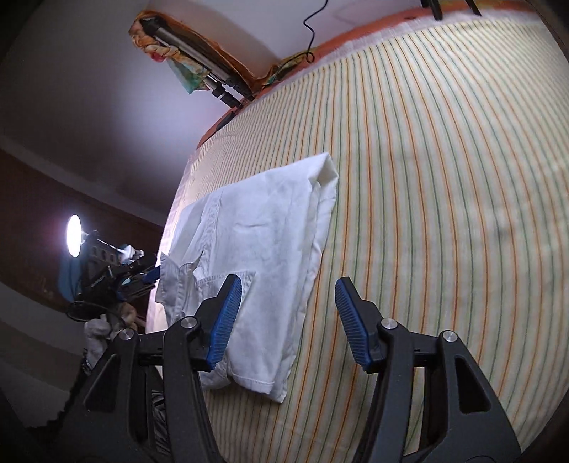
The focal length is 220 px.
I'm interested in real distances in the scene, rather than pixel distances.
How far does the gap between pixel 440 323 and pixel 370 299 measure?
0.052 meters

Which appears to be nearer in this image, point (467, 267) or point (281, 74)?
point (467, 267)

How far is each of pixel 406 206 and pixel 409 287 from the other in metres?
0.057

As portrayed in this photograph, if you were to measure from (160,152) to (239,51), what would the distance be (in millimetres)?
628

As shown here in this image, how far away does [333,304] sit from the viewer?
149 millimetres

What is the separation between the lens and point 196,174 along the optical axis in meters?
0.481

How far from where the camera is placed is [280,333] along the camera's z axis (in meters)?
0.141

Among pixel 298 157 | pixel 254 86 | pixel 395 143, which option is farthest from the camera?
pixel 254 86

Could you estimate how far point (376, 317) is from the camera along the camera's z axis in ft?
0.270

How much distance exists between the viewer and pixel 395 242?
0.444 ft

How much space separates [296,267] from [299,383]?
0.094 metres

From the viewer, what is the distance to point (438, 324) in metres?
0.096

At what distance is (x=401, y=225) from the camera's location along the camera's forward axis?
13.7cm

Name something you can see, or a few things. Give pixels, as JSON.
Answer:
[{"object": "white shirt", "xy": [263, 232]}]

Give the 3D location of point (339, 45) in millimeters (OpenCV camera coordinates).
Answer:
(87, -288, 254)

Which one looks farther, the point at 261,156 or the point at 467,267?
the point at 261,156

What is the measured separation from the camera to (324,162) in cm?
17.0

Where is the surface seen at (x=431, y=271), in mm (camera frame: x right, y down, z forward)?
(91, 28, 112)
